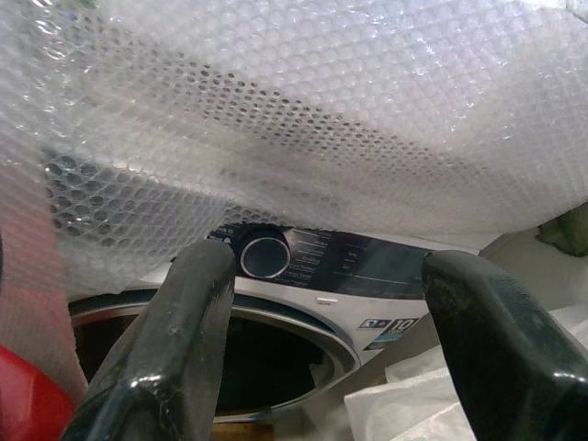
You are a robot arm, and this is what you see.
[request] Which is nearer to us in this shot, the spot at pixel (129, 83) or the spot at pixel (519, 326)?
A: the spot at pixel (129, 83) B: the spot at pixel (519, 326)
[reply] B
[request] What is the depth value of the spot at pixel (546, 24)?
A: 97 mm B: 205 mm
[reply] B
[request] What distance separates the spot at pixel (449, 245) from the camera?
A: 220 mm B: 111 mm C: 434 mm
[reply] C
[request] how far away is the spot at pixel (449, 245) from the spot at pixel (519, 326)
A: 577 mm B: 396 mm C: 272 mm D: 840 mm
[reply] B
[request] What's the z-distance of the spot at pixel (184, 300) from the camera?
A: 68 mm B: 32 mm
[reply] A
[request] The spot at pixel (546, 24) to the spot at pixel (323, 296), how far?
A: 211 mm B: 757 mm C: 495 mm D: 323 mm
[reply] D
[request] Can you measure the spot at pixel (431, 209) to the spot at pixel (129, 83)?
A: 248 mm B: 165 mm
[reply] A
